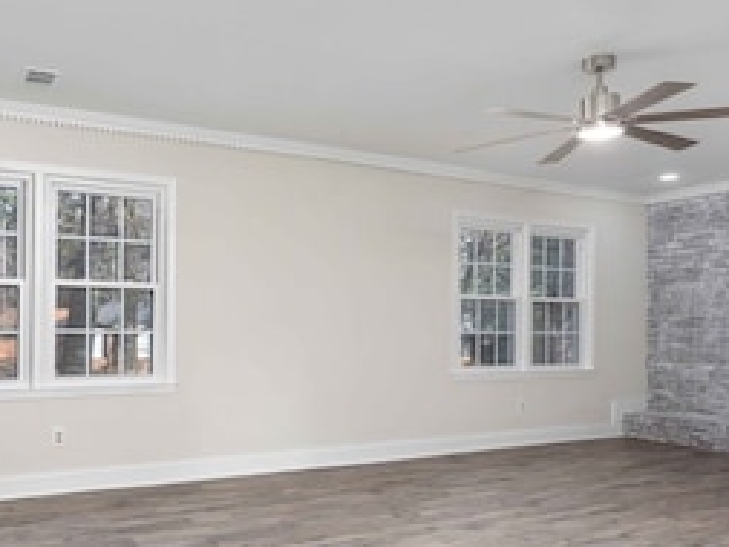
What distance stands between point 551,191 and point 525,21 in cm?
386

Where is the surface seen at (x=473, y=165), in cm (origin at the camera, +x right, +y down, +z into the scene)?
(92, -92, 659)

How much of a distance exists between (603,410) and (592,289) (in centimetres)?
127

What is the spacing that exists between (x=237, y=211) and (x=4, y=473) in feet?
8.14

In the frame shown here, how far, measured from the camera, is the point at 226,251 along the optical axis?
540 centimetres

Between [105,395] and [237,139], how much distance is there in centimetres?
213

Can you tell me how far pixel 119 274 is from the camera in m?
4.99

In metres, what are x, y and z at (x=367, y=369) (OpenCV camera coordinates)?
(-0.01, 0.84, 6.08)

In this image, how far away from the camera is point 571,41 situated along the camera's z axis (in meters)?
3.89

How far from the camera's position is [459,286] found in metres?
6.74

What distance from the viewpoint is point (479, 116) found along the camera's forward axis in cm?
519

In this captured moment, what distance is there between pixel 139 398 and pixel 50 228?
4.35 feet

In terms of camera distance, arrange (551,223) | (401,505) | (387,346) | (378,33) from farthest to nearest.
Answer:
(551,223)
(387,346)
(401,505)
(378,33)

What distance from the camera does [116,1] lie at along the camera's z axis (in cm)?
328

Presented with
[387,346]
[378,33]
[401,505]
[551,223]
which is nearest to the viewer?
[378,33]

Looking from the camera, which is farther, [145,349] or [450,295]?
[450,295]

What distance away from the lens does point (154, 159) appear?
16.8ft

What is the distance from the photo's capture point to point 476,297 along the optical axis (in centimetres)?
692

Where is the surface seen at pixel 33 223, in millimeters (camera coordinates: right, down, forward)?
(-2234, -325, 4645)

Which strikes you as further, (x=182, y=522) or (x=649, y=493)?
(x=649, y=493)

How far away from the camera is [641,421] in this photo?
25.1 ft

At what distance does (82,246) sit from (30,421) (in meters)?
1.25

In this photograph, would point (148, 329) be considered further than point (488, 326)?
No
